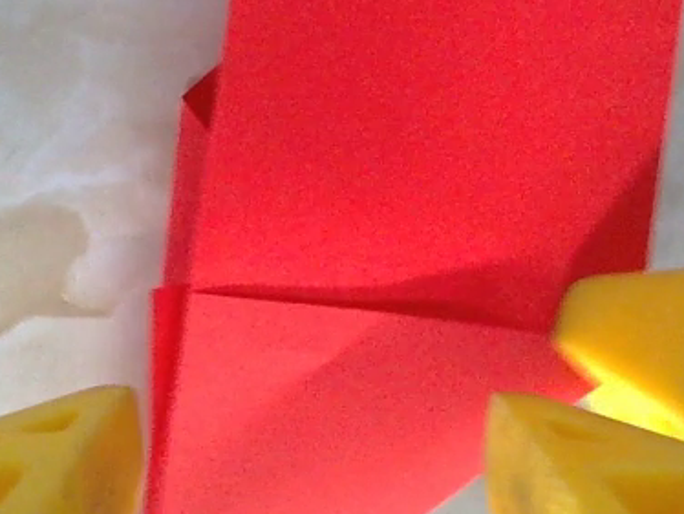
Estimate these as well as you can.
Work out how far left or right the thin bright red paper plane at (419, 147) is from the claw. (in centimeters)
right: 2.0 cm
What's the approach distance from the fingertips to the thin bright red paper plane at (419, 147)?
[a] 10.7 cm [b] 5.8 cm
b
